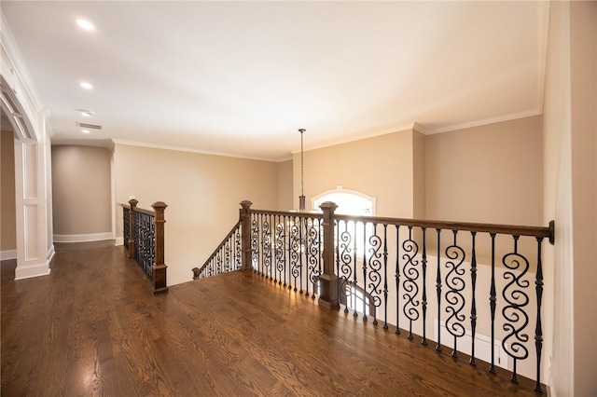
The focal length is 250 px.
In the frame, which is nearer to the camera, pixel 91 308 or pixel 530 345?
pixel 91 308

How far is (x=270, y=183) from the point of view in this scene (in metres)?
8.88

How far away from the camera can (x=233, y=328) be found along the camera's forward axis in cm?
227

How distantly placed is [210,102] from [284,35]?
6.13ft

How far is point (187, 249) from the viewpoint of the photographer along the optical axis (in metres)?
6.85

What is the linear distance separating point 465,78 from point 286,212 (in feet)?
9.10

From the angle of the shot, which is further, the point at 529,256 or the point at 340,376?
the point at 529,256

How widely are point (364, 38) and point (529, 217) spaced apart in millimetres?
4077

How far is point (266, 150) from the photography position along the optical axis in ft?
24.0

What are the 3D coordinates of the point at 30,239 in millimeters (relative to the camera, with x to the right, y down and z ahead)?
(-4079, 617, 3768)

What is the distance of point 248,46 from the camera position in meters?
2.35

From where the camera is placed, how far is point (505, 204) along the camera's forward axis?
14.1ft

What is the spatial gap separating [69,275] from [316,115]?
467 centimetres

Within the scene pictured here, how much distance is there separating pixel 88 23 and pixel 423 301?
3598 millimetres

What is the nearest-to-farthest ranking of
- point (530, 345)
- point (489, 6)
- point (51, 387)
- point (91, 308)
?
point (51, 387) < point (489, 6) < point (91, 308) < point (530, 345)

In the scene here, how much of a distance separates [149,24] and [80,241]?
702cm

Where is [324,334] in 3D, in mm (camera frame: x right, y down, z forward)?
(225, 1190, 2172)

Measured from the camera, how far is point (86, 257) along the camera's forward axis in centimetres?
491

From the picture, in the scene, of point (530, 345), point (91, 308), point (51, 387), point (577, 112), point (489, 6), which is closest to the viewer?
point (577, 112)

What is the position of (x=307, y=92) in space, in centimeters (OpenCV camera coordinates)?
(12, -144, 337)

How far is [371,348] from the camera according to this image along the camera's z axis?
196cm

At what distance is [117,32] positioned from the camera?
2.15 metres

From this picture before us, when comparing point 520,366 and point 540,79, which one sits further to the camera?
point 520,366
